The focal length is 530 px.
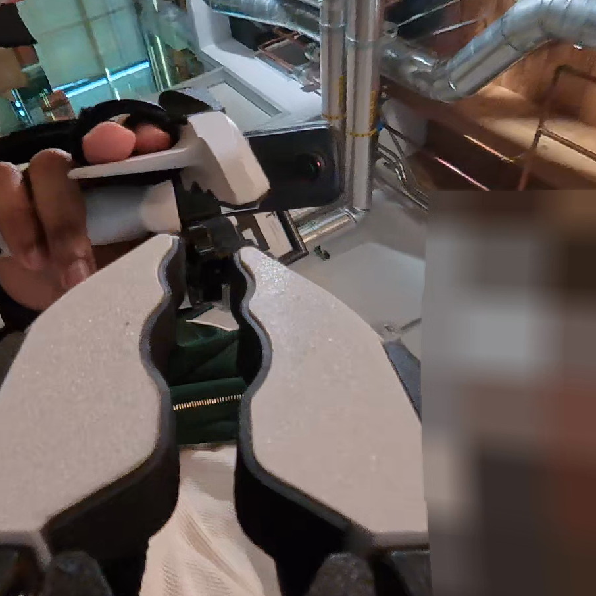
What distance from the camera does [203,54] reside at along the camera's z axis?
433.5 centimetres

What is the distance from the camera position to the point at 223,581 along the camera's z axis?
0.963 ft

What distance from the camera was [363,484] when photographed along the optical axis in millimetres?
72

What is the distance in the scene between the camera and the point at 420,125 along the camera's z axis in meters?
3.564

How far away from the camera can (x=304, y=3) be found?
135.06 inches
